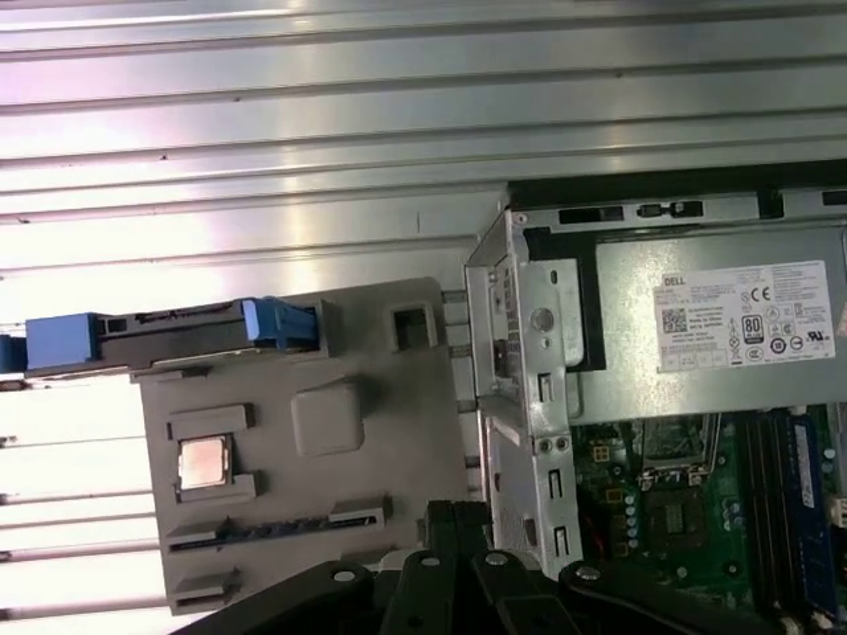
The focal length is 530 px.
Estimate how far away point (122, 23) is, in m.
0.385
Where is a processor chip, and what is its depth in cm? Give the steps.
Location: (204, 457)
Edges: (179, 465), (229, 459)
Span in pixels = sqrt((229 - 179)^2 + (465 - 459)^2) = 50 px
Physical span: about 3.4 cm
Distance = focal length * physical span / span in pixels = 530 * 3.4 / 50 = 36.0 cm
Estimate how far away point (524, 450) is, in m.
0.219
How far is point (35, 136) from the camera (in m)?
0.380
